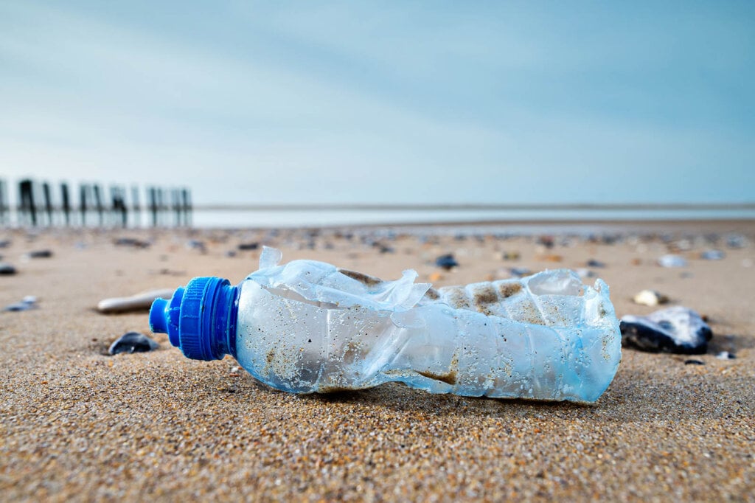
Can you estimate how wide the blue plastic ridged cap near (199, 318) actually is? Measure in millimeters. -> Approx. 37 millimeters
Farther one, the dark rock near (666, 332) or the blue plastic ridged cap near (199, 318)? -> The dark rock
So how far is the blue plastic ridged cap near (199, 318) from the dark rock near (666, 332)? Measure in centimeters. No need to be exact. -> Approx. 29 centimeters
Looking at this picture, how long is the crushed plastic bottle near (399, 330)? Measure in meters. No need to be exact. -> Approx. 0.21 meters
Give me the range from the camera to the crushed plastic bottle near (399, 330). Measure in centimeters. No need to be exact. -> Approx. 24 centimeters
